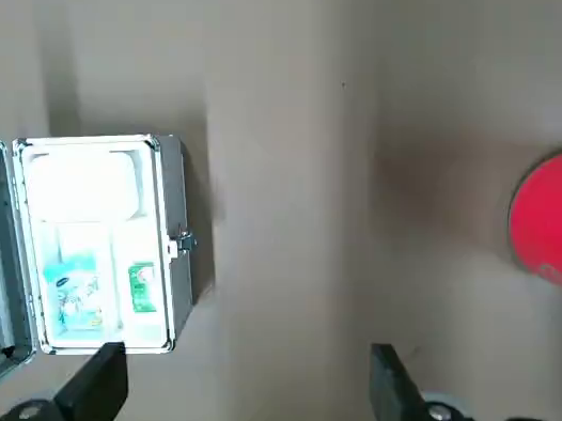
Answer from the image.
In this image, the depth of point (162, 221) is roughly 18 in.
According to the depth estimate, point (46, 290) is 19 in from the camera.
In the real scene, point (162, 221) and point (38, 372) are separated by 14 in, point to point.
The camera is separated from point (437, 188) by 22 in.
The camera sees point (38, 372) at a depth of 24 in.
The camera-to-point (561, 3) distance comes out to 21 in.
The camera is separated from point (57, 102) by 21 in.
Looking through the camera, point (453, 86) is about 21 in away.
